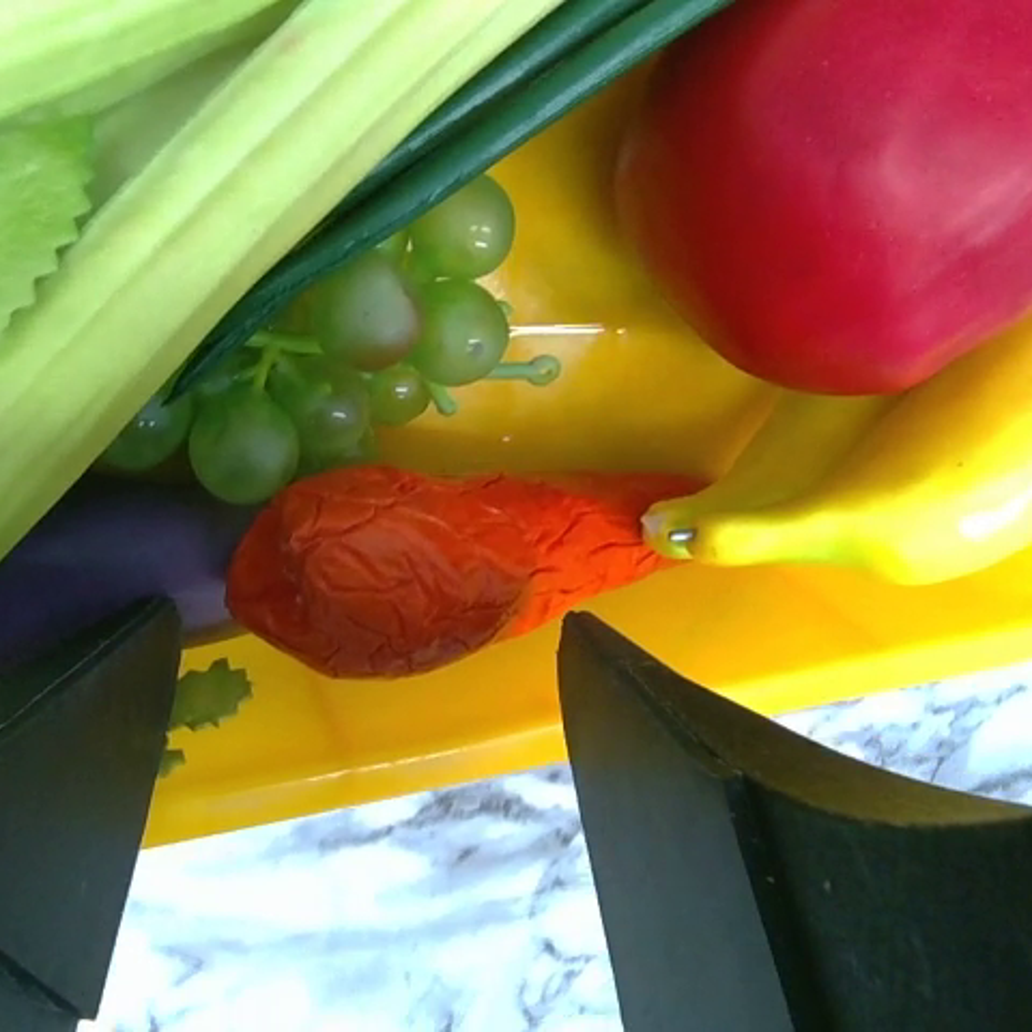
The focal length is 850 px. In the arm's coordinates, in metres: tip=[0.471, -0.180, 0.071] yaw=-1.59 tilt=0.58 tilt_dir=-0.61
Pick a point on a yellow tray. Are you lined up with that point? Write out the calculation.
Yellow tray: pixel (293, 757)
Where the gripper would land: (361, 632)
Error right in the picture: about -0.016 m
Error up in the picture: about -0.017 m
Picture right, in the arm's axes = (cos(yaw), sin(yaw)) = (cos(-1.59), sin(-1.59)) = (-0.019, -1.000)
Picture up, in the arm's axes = (-sin(yaw), cos(yaw)) = (1.000, -0.019)
Move = error right * picture right + error up * picture up = -0.016 * (-0.019, -1.000) + (-0.017) * (1.000, -0.019) = (-0.017, 0.016) m
Goal = tip + move = (0.471, -0.180) + (-0.017, 0.016) = (0.454, -0.164) m
Distance to move = sqrt((-0.017)^2 + 0.016^2) = 0.023 m
Lined up (within 0.02 m)? 0.023 >= 0.02, so no
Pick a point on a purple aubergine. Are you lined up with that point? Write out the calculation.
Purple aubergine: pixel (121, 542)
Where the gripper would land: (361, 632)
Error right in the picture: about -0.038 m
Error up in the picture: about 0.020 m
Picture right, in the arm's axes = (cos(yaw), sin(yaw)) = (cos(-1.59), sin(-1.59)) = (-0.019, -1.000)
Picture up, in the arm's axes = (-sin(yaw), cos(yaw)) = (1.000, -0.019)
Move = error right * picture right + error up * picture up = -0.038 * (-0.019, -1.000) + 0.020 * (1.000, -0.019) = (0.021, 0.038) m
Goal = tip + move = (0.471, -0.180) + (0.021, 0.038) = (0.492, -0.142) m
Distance to move = sqrt(0.021^2 + 0.038^2) = 0.043 m
Lined up (within 0.02 m)? 0.043 >= 0.02, so no
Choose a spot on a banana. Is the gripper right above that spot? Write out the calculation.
Banana: pixel (962, 471)
Where the gripper would land: (361, 632)
Error right in the picture: about 0.095 m
Error up in the picture: about 0.029 m
Picture right, in the arm's axes = (cos(yaw), sin(yaw)) = (cos(-1.59), sin(-1.59)) = (-0.019, -1.000)
Picture up, in the arm's axes = (-sin(yaw), cos(yaw)) = (1.000, -0.019)
Move = error right * picture right + error up * picture up = 0.095 * (-0.019, -1.000) + 0.029 * (1.000, -0.019) = (0.027, -0.096) m
Goal = tip + move = (0.471, -0.180) + (0.027, -0.096) = (0.498, -0.276) m
Distance to move = sqrt(0.027^2 + (-0.096)^2) = 0.100 m
Lined up (within 0.02 m)? 0.100 >= 0.02, so no
